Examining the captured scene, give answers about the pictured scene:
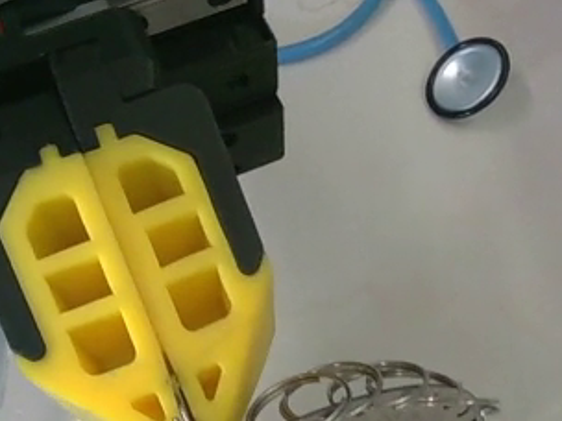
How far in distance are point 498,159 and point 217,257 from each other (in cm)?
25.6

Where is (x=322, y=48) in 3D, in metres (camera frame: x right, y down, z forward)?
(0.023, -0.090, 0.416)

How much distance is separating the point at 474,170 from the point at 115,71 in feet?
0.815

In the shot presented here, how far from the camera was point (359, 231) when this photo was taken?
341mm

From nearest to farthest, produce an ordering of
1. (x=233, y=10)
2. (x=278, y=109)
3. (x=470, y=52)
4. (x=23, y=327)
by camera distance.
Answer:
1. (x=23, y=327)
2. (x=233, y=10)
3. (x=278, y=109)
4. (x=470, y=52)

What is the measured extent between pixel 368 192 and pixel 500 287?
78mm

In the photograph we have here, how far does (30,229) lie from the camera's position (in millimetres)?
132

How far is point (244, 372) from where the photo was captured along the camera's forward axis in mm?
134

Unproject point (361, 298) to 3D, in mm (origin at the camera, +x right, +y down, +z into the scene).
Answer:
(35, 39, 319)

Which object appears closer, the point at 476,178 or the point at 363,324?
the point at 363,324

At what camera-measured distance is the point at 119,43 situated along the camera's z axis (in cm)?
14.5

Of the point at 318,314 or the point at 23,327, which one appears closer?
the point at 23,327

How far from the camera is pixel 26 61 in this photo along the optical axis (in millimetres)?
142

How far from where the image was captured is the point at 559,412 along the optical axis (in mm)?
279

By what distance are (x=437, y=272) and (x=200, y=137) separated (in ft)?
0.674

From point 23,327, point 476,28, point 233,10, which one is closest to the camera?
point 23,327

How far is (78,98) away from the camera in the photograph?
0.462 feet

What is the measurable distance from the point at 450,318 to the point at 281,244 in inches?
3.31

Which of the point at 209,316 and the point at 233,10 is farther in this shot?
the point at 233,10

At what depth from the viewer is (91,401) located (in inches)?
5.03

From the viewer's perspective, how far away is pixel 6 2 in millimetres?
147

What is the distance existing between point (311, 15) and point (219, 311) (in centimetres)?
32.9

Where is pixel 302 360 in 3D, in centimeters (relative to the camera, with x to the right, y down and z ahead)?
(0.9, 6.4, 30.3)
